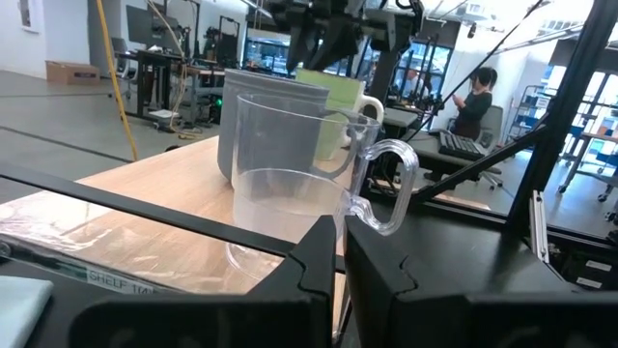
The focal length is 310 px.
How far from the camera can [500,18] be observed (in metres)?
4.215

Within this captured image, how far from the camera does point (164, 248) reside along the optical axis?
16.6 centimetres

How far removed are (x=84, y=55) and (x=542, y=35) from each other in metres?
6.968

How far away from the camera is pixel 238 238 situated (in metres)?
0.126

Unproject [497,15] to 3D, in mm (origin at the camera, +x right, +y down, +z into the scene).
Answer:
(2540, -2192, 4217)

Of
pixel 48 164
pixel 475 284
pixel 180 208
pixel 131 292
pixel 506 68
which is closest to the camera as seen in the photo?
pixel 131 292

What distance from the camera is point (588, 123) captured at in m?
4.407

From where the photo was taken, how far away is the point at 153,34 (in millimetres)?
3848

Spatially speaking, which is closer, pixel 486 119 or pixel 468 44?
pixel 486 119

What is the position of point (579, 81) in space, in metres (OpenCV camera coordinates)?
(0.505, -0.179, 0.583)

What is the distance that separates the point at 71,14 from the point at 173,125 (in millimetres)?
2926

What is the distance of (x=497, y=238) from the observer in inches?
24.94

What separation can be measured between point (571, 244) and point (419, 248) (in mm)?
403

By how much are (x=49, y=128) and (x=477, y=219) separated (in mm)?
4172

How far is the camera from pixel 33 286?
0.284m

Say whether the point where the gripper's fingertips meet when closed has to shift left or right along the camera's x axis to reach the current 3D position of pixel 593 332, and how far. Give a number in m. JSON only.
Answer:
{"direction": "right", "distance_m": 0.023}

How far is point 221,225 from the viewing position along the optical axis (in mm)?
131

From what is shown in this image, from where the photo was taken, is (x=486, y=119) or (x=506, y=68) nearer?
(x=486, y=119)

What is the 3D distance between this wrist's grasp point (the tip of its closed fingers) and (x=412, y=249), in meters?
0.456

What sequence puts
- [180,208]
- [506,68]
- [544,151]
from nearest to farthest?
[180,208] → [544,151] → [506,68]

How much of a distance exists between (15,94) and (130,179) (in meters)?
5.576

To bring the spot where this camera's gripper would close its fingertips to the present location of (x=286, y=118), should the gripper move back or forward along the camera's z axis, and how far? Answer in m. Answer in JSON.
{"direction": "forward", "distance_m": 0.025}

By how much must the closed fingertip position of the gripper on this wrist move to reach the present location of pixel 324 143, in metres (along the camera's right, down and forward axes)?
(-0.004, -0.034, 0.030)

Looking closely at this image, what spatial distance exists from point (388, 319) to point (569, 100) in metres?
0.740

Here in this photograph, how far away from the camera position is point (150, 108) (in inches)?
163.50

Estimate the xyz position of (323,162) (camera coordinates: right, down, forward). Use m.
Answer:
(0.006, -0.006, 0.143)

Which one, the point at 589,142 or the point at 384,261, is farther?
the point at 589,142
